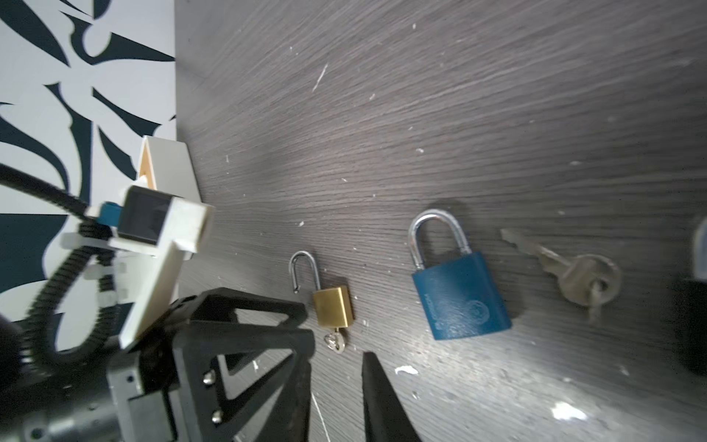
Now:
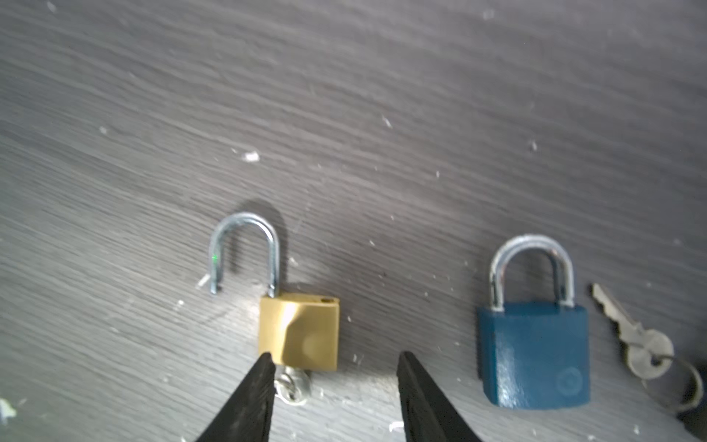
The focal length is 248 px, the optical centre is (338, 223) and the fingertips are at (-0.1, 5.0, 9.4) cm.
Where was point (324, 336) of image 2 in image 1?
[337, 306]
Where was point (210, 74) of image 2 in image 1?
[282, 194]
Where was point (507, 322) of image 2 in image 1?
[420, 275]
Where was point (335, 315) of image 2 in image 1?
[339, 294]
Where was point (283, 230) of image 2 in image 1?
[317, 255]
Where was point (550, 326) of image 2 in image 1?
[453, 271]
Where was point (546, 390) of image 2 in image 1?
[461, 321]
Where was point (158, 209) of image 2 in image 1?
[279, 260]
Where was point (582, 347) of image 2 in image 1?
[483, 282]
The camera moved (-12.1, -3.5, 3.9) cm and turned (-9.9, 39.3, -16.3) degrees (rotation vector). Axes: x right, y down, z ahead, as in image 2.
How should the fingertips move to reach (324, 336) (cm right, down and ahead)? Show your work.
In image 1: (337, 306)
Lens distortion: small
With the camera's turn undone = (337, 306) rotated by (9.9, -39.3, 16.3) degrees = (114, 244)
Shift in x = 114 - 324 = -210 px
Pixels from centre = 114 - 338 = -224 px
Depth = (focal length × move right - pixels from centre × move ahead) / shift = (248 × (-12.1) - (-224) × 3.9) / (-210) = (-3000.8 - (-873.6)) / (-210) = -2127.2 / (-210) = 10.1 cm
Right of the camera ≈ -0.6 cm
Down from the camera ≈ 4.3 cm
Offset = (right, down, depth) - fingertips = (-0.6, 4.3, 10.1) - (-0.1, 5.0, 9.4) = (-0.5, -0.7, 0.7) cm
Between the fingers? maybe
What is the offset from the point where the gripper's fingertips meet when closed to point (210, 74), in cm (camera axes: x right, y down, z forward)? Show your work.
In image 1: (282, 194)
Lens distortion: small
With the camera's turn undone = (282, 194) rotated by (9.9, -39.3, 16.3) degrees = (41, 58)
Shift in x = 41 - 210 = -169 px
Pixels from centre = 41 - 338 = -297 px
Depth = (focal length × move right - pixels from centre × move ahead) / shift = (248 × (-12.1) - (-297) × 3.9) / (-169) = (-3000.8 - (-1158.3)) / (-169) = -1842.5 / (-169) = 10.9 cm
Right of the camera ≈ -5.6 cm
Down from the camera ≈ -6.2 cm
Offset = (right, down, depth) - fingertips = (-5.6, -6.2, 10.9) - (-0.1, 5.0, 9.4) = (-5.5, -11.2, 1.5) cm
Between the fingers? no
